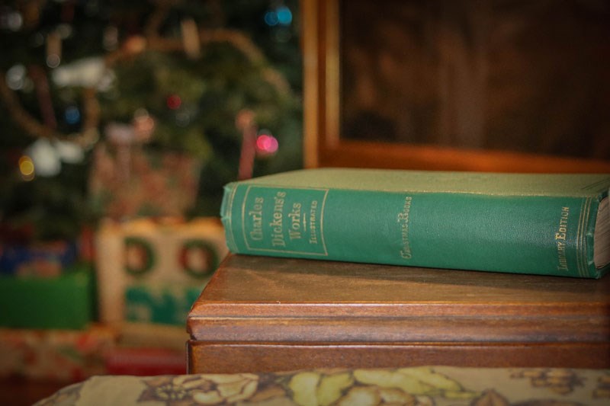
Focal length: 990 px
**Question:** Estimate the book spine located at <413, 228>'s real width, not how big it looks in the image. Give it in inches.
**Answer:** Close to 1.5 inches.

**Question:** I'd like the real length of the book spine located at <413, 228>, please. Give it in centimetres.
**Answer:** 19.8 centimetres, roughly.

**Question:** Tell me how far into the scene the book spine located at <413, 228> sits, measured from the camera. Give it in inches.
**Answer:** Around 20.8 inches.

